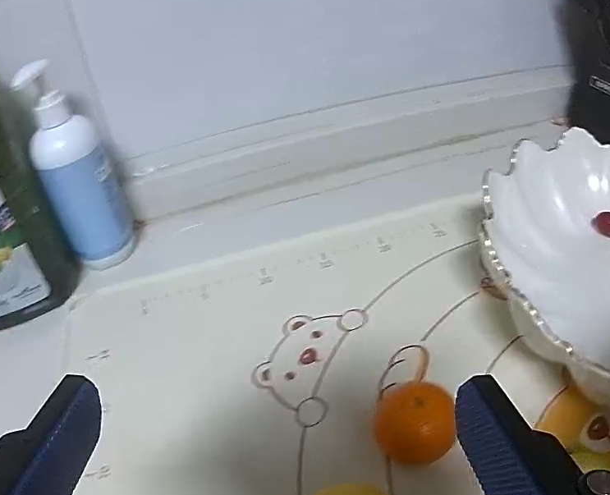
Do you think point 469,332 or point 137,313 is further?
point 137,313

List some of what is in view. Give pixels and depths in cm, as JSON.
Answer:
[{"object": "pump bottle", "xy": [78, 171], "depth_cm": 36.0}]

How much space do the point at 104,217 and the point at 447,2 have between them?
1.251 ft

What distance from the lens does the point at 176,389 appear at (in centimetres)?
31.6

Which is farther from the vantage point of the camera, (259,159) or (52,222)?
(259,159)

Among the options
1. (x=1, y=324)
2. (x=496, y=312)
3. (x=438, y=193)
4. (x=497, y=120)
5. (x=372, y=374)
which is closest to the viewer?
(x=372, y=374)

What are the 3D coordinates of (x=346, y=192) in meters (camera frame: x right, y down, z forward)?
(0.039, -0.051, 0.470)

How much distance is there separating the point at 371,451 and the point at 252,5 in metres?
0.357

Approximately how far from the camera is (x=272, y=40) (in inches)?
16.60

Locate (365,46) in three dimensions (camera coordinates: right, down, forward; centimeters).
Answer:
(5.9, -19.0, 45.0)

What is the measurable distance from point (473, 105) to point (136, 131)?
1.133ft

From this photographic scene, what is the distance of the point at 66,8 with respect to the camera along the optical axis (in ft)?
1.133

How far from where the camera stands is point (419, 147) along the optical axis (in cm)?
51.5

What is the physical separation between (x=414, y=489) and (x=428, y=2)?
41.9 cm

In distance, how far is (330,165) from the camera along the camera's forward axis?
1.624 ft

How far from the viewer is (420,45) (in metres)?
0.465

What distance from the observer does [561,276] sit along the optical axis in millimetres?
342

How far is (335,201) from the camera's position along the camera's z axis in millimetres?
462
